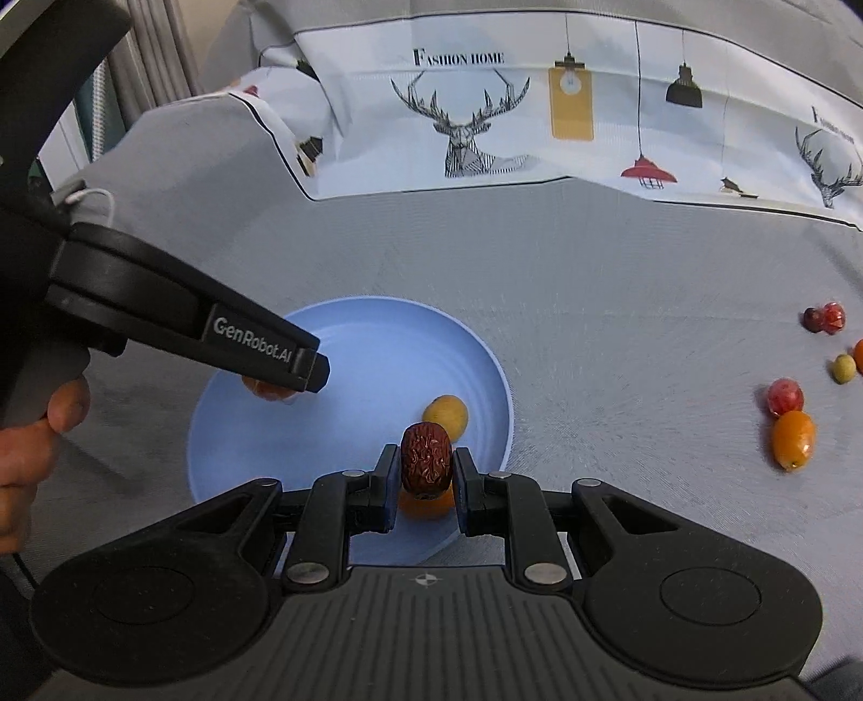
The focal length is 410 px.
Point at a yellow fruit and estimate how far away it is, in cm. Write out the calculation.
Pixel: (447, 410)
Endpoints: (431, 402), (465, 428)
Size in the image = sqrt((465 - 431)^2 + (428 - 402)^2) = 43 px
True size: about 2.4 cm
Distance = focal length * true size / size in the image = 410 * 2.4 / 43 = 22.9 cm
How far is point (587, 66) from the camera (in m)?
0.397
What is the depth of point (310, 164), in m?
0.463
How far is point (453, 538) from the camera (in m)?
0.172
